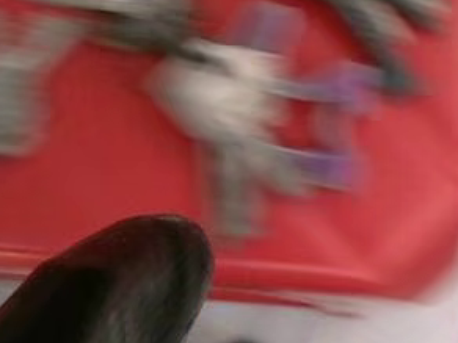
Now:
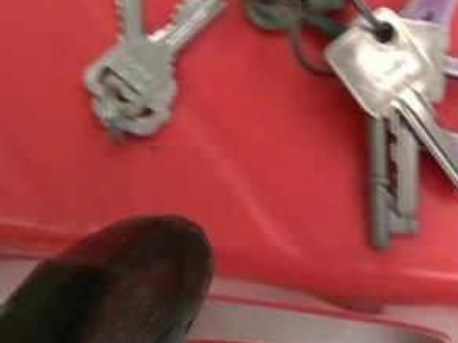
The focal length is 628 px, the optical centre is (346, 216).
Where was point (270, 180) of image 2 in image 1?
[126, 193]
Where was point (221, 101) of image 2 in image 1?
[78, 121]
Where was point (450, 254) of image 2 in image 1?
[286, 252]
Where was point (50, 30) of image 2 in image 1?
out of view
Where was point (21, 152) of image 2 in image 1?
out of view
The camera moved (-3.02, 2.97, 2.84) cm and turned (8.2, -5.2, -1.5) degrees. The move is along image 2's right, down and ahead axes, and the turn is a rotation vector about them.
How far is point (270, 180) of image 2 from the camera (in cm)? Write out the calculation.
In image 1: (126, 193)
Lens distortion: small
Without the rotation = (126, 193) rotated by (-8.2, 5.2, 1.5) degrees = (187, 278)
Parallax in y = 278 - 180 = 98 px
Pixels from centre = 278 - 216 = 62 px
Depth = (focal length * move down - pixels from centre * move ahead) / parallax = (628 * 2.97 - 62 * 2.84) / 98 = (1865.16 - 176.08) / 98 = 1689.08 / 98 = 17.2 cm
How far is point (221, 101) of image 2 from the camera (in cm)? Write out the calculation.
In image 1: (78, 121)
Lens distortion: small
Without the rotation = (78, 121) rotated by (-8.2, 5.2, 1.5) degrees = (147, 207)
Parallax in y = 207 - 101 = 106 px
Pixels from centre = 207 - 216 = -9 px
Depth = (focal length * move down - pixels from centre * move ahead) / parallax = (628 * 2.97 - (-9) * 2.84) / 106 = (1865.16 - (-25.56)) / 106 = 1890.72 / 106 = 17.8 cm
